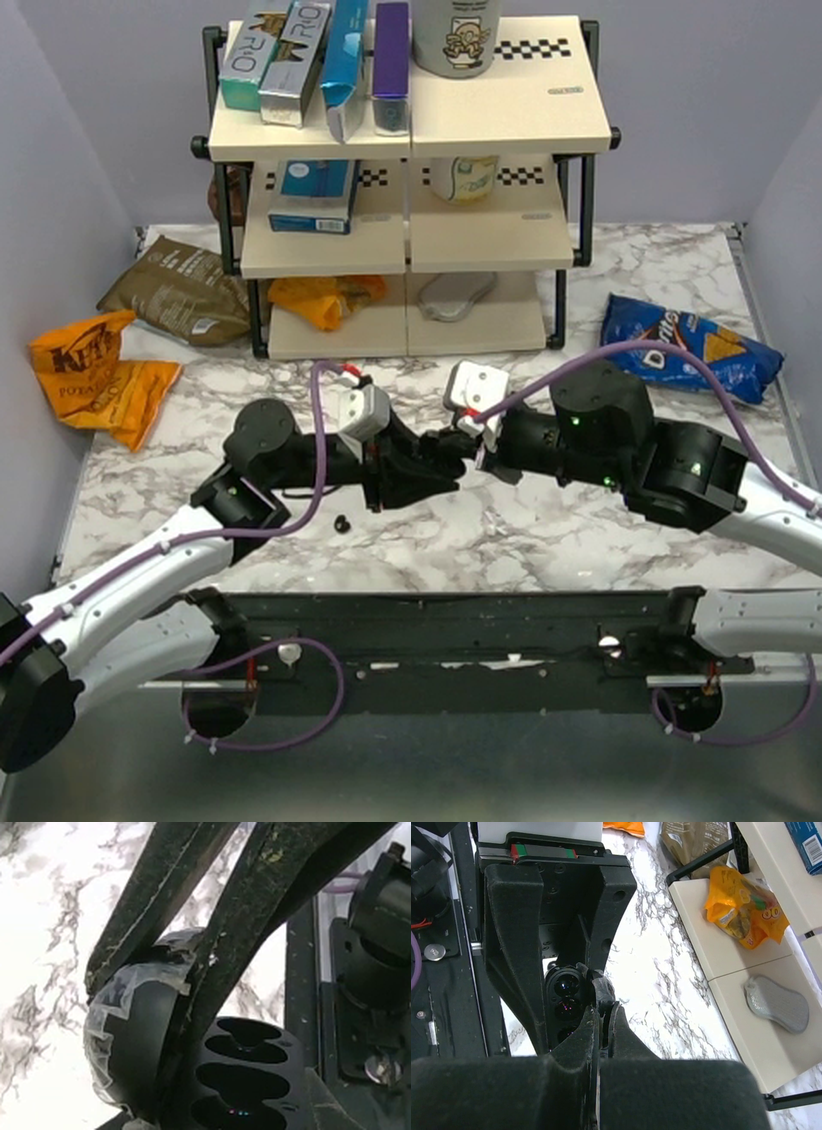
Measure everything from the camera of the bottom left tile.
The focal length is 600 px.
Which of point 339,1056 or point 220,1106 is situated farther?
point 339,1056

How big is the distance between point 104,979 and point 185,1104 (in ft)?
0.091

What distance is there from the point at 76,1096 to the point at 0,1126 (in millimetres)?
53

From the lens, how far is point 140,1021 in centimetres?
10.3

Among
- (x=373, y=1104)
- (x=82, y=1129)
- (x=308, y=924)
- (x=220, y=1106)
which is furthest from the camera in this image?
(x=308, y=924)

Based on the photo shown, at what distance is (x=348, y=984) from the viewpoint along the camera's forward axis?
20.51 inches

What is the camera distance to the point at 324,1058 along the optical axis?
485mm

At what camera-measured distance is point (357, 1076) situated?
18.45 inches

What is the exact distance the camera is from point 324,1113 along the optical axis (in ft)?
0.374

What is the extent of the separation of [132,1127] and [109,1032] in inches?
0.69

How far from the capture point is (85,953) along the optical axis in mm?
538

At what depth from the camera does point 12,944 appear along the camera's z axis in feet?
1.751

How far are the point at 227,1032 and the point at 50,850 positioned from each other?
1.786ft

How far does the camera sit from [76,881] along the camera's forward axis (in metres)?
0.605

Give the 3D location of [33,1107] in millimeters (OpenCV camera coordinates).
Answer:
(-118, 91, 424)

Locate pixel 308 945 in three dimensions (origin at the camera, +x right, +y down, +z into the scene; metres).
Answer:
(0.101, -0.029, 0.586)

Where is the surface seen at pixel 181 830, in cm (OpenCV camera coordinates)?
(-0.4, -2.3, 9.6)

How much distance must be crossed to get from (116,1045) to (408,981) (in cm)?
43.0

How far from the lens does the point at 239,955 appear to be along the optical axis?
0.104m

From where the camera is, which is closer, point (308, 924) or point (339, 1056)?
point (339, 1056)

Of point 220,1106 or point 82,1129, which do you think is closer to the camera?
point 220,1106

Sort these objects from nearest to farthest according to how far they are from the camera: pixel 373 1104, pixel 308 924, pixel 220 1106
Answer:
pixel 220 1106 → pixel 373 1104 → pixel 308 924

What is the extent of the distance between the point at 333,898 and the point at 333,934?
7.3 cm
